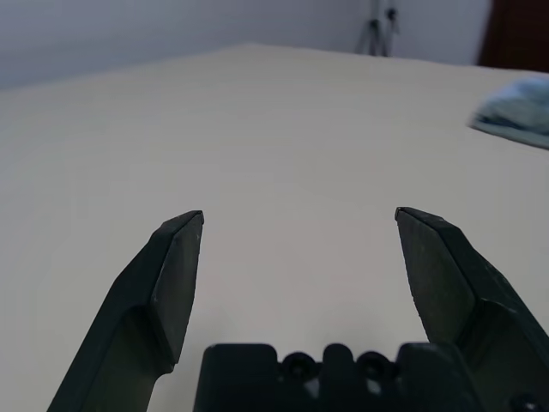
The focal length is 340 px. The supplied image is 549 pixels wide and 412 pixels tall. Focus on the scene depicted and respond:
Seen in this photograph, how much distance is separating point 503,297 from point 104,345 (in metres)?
0.09

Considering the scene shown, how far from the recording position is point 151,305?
0.259 feet

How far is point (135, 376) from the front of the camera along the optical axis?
0.253 ft

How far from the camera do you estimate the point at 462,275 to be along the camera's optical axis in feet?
0.27

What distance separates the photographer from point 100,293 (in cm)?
21.4

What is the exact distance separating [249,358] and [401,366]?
26 mm

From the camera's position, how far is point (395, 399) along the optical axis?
5.4 centimetres

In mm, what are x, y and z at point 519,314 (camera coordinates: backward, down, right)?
(-71, 23, 52)

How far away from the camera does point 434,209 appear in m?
0.30

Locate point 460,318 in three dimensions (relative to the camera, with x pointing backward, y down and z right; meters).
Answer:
(-0.082, 0.027, 0.045)

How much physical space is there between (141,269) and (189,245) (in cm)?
2.4

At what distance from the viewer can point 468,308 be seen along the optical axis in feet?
0.26

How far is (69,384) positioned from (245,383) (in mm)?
35

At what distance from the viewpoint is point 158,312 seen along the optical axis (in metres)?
0.08

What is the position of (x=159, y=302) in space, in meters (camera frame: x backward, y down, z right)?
(-0.083, 0.024, -0.028)

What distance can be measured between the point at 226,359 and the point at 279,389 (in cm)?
1.1

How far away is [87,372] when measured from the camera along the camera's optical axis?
0.211ft
